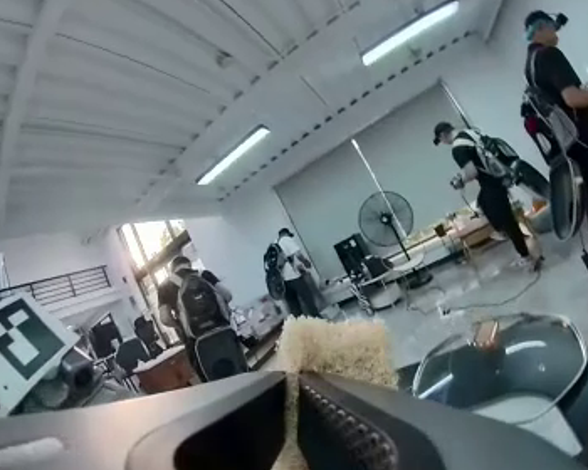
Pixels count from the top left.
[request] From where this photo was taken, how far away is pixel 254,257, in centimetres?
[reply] That's 482.5 cm.
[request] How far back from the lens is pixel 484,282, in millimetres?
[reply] Close to 2127 mm.
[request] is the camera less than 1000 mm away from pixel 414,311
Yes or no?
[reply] no
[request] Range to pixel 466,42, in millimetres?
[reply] It's about 2760 mm away.
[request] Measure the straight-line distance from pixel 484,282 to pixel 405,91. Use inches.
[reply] Roughly 112.3 in in a straight line.
